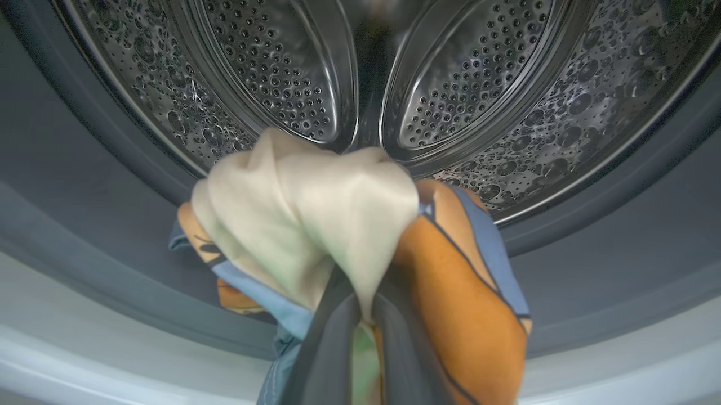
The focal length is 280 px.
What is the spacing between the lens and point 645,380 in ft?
0.450

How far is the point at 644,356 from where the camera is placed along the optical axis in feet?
0.445

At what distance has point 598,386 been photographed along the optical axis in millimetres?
143

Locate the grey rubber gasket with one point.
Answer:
(85,214)
